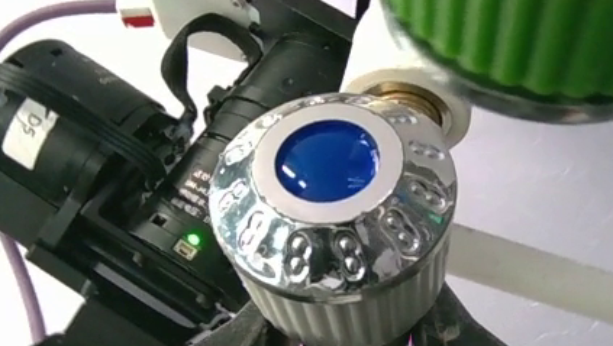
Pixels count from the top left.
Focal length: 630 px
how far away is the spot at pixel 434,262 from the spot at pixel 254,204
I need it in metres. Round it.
0.03 metres
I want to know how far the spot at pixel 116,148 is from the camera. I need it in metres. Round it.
0.23 metres
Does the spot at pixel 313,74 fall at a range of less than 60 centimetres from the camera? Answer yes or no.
Yes
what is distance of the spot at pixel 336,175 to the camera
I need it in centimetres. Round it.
10 centimetres
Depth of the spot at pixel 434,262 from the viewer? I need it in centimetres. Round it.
10 centimetres
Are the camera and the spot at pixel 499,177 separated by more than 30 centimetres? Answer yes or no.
Yes
